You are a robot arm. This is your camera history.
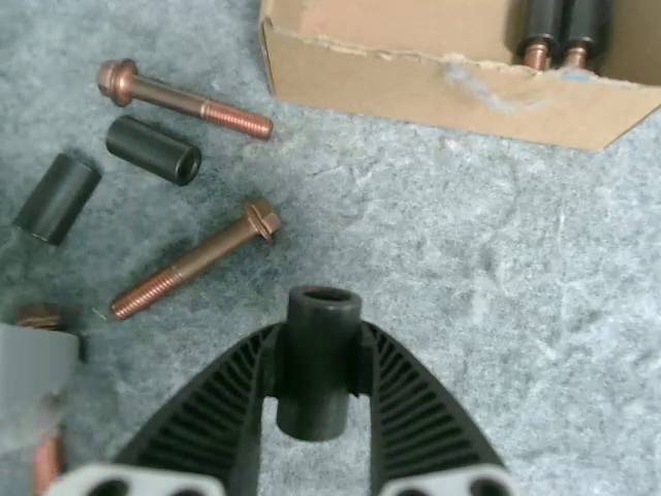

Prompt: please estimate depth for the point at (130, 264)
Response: 19 cm

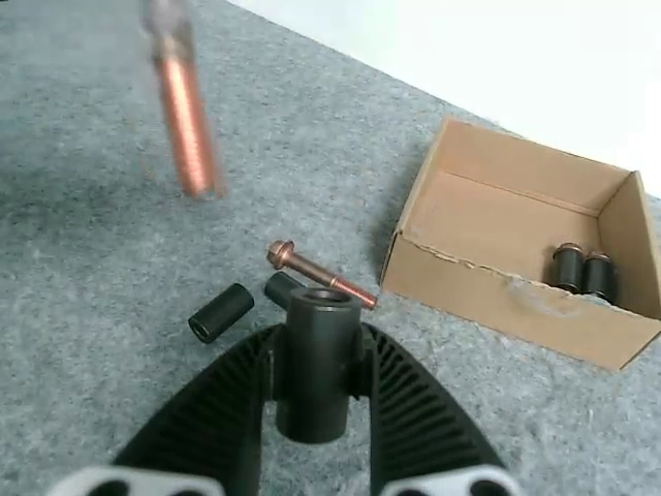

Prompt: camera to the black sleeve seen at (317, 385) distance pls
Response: 12 cm

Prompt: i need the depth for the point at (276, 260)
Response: 29 cm

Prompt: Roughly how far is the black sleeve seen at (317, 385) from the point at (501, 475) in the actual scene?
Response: 5 cm

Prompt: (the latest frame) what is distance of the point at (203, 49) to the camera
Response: 51 cm

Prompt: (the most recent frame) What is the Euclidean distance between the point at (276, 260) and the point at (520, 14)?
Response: 32 cm

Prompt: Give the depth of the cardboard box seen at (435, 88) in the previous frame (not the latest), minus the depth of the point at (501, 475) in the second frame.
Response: 11 cm

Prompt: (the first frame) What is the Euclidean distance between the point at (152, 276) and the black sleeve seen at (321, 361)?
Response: 10 cm

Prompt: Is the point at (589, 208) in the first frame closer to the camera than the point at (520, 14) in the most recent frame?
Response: yep

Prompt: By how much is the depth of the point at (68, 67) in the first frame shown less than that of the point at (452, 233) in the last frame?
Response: 13 cm

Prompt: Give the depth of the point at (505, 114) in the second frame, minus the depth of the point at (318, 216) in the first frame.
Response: 27 cm

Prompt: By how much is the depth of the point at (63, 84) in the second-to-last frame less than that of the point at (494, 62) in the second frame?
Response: 24 cm

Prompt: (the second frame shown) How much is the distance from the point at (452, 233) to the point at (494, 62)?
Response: 21 cm

